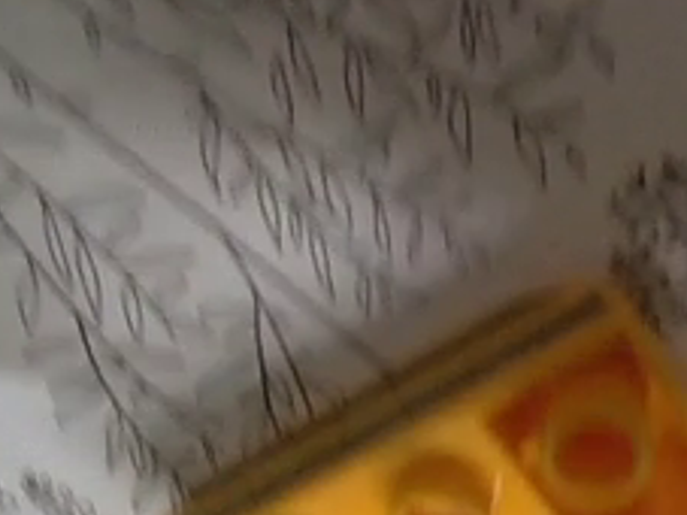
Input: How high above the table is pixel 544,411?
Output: about 0.7 in
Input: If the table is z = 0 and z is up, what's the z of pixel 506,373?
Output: about 0.6 in
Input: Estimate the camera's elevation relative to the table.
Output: about 4.1 in
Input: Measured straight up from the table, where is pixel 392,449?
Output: about 0.7 in
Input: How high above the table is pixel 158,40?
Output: about 0.0 in
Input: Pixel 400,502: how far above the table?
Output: about 0.8 in
